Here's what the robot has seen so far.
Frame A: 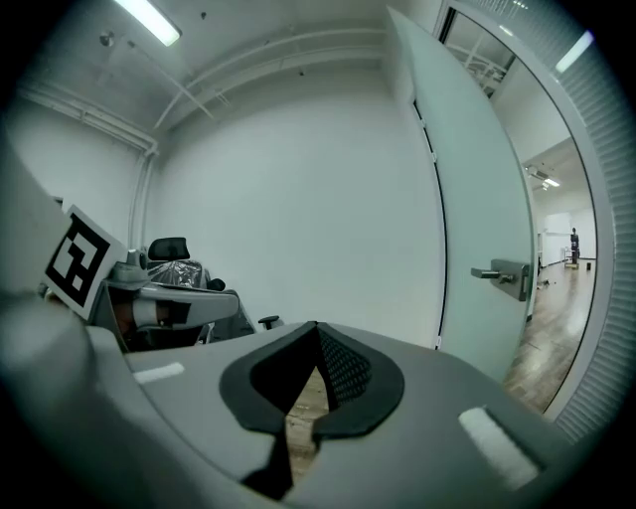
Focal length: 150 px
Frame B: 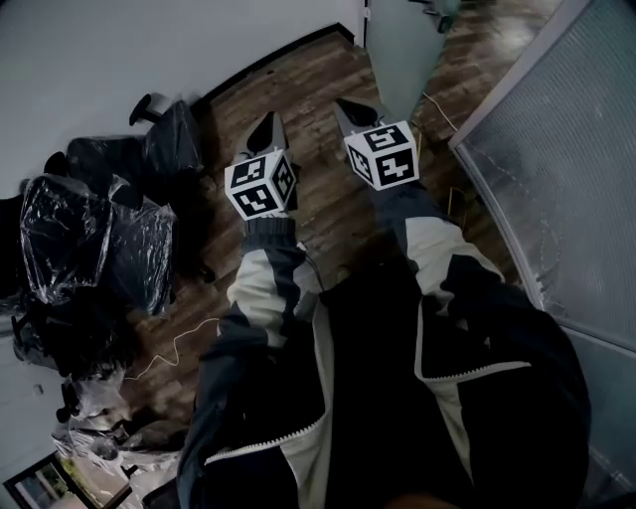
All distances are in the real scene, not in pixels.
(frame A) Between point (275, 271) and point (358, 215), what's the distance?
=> 785mm
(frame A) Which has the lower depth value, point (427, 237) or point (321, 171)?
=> point (427, 237)
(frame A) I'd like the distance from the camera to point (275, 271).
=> 1196mm
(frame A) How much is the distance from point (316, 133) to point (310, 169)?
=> 380mm
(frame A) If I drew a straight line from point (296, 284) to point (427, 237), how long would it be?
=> 1049mm
